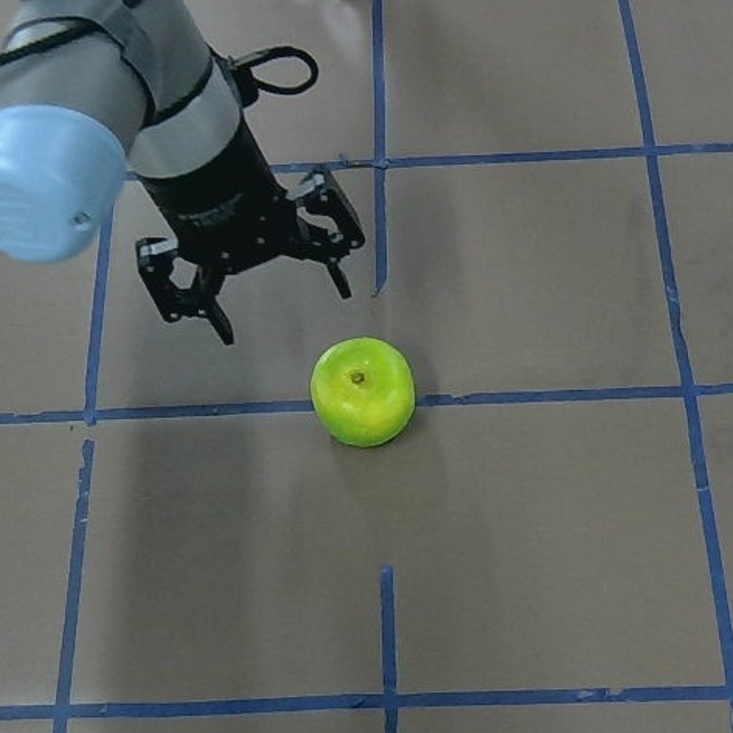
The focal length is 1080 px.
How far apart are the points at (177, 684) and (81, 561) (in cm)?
12.5
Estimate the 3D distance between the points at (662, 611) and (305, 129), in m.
0.531
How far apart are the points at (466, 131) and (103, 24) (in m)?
0.520
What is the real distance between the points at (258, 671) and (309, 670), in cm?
3.8
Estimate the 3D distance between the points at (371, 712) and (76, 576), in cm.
25.0
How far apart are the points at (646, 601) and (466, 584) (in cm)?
13.3
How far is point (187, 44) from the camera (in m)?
0.589
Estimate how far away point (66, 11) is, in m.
0.526
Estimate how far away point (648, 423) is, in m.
0.865
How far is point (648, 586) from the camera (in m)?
0.809
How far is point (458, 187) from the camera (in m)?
0.970
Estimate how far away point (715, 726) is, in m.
0.768
